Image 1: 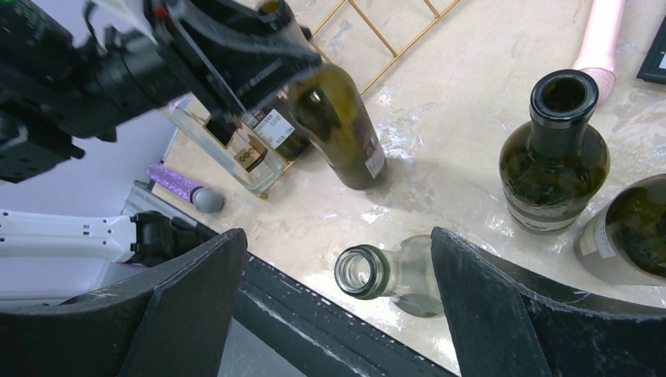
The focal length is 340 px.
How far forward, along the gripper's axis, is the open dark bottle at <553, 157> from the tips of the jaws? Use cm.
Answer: 8.1 cm
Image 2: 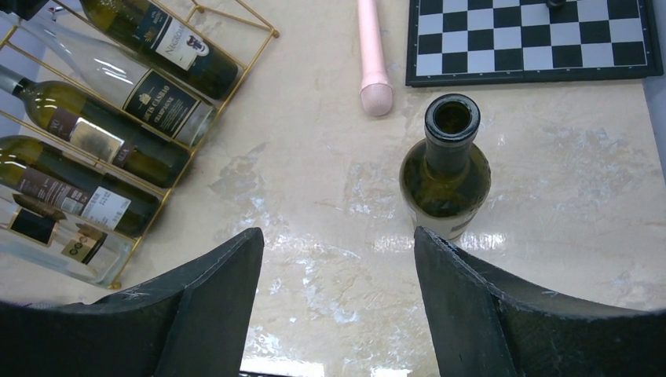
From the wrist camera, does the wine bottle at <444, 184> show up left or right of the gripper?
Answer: Right
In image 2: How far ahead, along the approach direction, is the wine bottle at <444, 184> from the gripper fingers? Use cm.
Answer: 9.5 cm
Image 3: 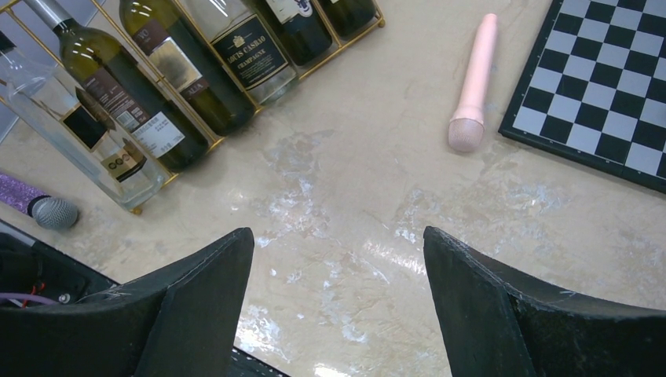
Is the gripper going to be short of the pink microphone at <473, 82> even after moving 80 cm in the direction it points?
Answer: No
